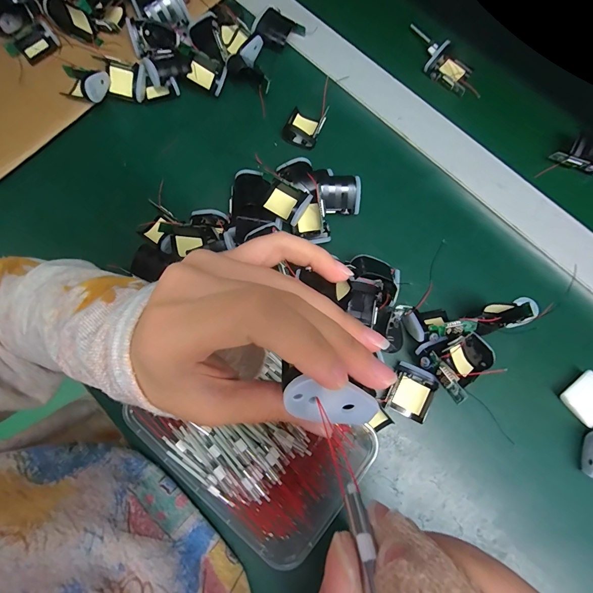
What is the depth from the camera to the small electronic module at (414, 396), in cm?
28.5
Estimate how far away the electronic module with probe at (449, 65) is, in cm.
36.9
